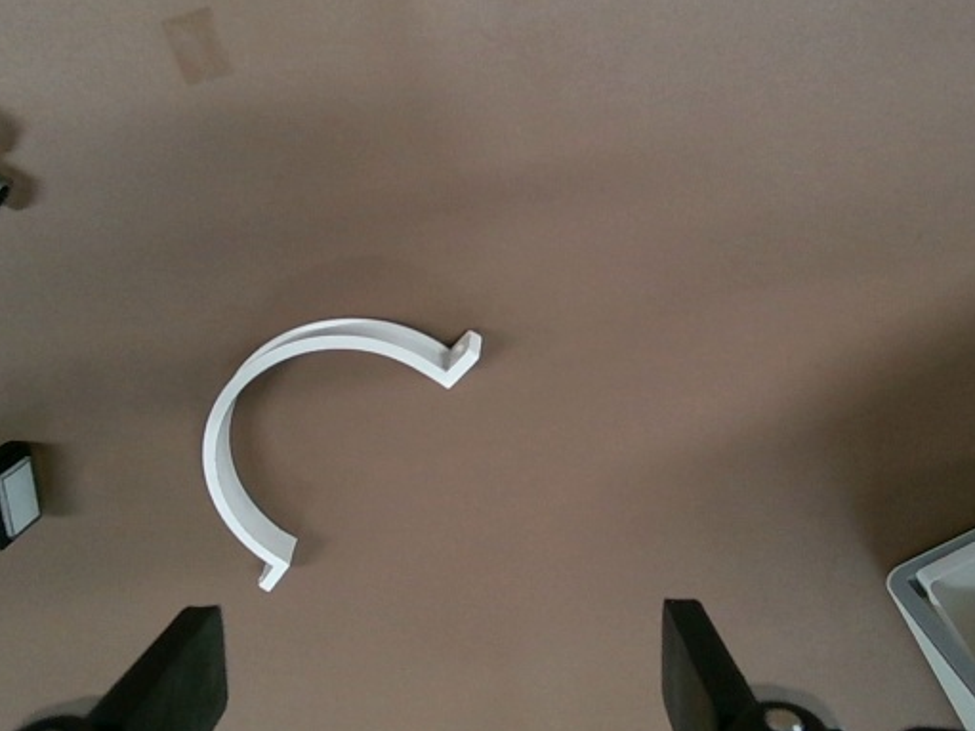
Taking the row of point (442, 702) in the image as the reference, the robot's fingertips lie above it.
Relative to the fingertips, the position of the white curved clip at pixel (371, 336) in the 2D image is higher.
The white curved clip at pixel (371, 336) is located 9.0 inches from the end effector's fingertips.
